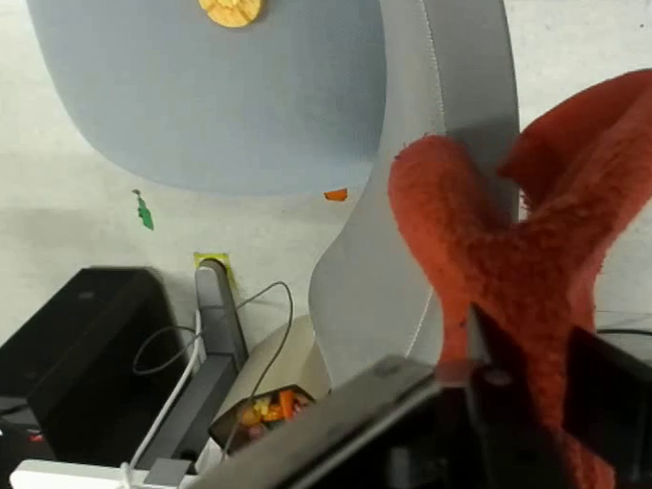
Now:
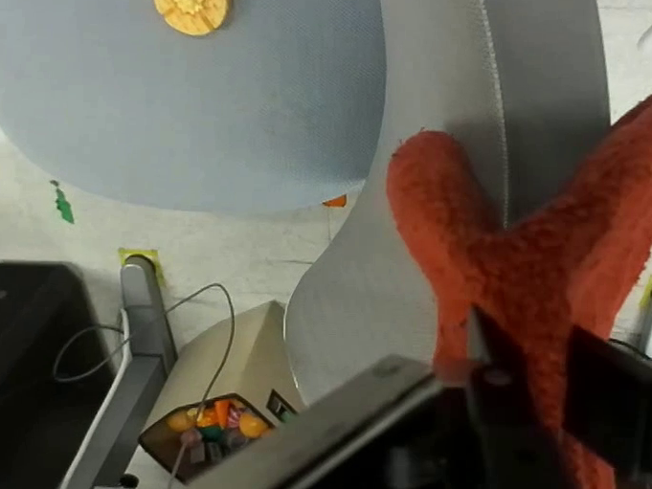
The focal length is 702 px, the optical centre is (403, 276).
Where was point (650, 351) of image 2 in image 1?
out of view
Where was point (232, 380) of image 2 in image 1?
[291, 371]
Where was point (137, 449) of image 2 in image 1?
[208, 441]
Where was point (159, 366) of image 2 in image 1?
[230, 365]
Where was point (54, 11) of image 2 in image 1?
[115, 14]
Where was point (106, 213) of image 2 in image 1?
[182, 219]
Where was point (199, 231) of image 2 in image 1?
[265, 234]
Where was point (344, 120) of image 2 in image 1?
[372, 101]
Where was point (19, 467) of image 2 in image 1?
[100, 452]
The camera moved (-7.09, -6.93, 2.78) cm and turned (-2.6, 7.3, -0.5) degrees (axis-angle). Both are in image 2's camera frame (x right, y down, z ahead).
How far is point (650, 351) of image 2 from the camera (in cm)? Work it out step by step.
Same point in image 1: out of view, so can't triangulate
Estimated depth: about 138.8 cm
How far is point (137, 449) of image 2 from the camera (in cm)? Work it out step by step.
Same point in image 1: (208, 441)
Lens distortion: small
With the camera's turn undone = (208, 441) rotated by (2.6, -7.3, 0.5) degrees = (109, 412)
Shift in y = 412 - 449 = -37 px
Pixels from centre = 412 - 276 = 136 px
Depth = (focal length * move down - pixels from centre * move ahead) / shift = (702 * (-6.93) - 136 * 2.78) / (-37) = (-4864.86 - 378.08) / (-37) = -5242.94 / (-37) = 141.7 cm
